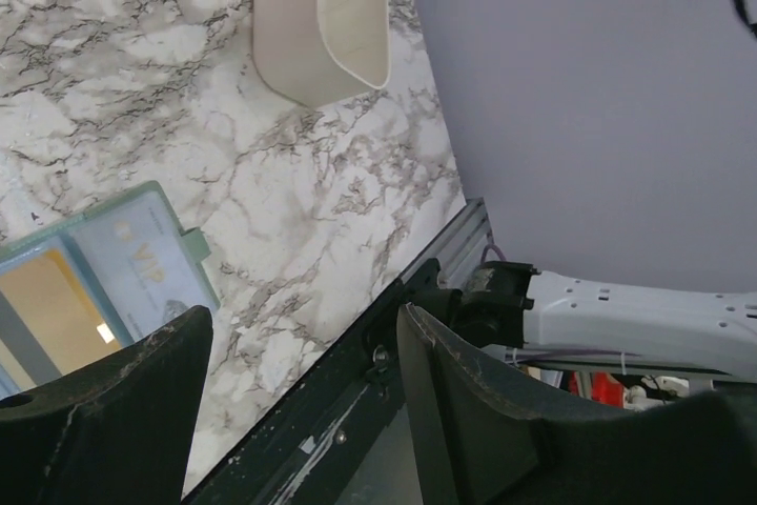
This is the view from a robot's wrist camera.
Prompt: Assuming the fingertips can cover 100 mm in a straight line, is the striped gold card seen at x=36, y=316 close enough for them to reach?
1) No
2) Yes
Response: 1) No

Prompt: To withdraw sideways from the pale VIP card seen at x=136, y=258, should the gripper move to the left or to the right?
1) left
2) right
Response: 2) right

